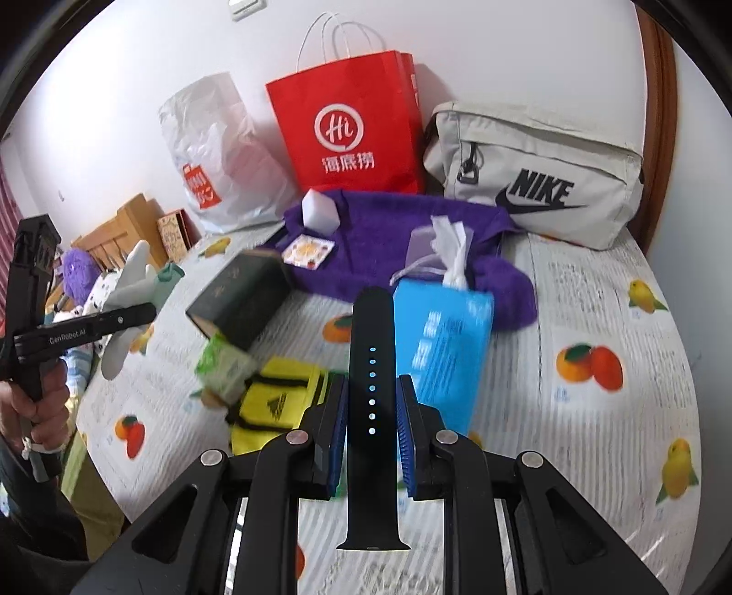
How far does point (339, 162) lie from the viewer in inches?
17.06

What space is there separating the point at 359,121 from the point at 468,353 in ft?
1.251

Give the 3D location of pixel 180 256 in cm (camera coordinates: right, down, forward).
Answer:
(-68.2, -19.7, 82.3)

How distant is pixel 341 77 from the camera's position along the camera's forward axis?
31.5 cm

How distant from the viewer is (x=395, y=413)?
10.7cm

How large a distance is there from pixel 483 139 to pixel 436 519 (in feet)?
1.421

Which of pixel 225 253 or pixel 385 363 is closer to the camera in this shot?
pixel 385 363

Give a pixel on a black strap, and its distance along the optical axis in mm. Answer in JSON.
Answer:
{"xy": [372, 412], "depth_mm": 107}

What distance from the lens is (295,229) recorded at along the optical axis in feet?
1.386

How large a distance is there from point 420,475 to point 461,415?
11.1cm

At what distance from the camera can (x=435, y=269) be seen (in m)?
0.324

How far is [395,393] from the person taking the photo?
11.2cm

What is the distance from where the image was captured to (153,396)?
0.279m

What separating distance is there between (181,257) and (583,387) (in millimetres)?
1105

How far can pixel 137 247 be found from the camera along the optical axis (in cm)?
17.7

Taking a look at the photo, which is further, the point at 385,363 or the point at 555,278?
the point at 555,278

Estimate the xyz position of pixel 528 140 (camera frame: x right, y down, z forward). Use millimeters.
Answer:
(215, -235, 290)

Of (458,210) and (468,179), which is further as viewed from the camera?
(458,210)
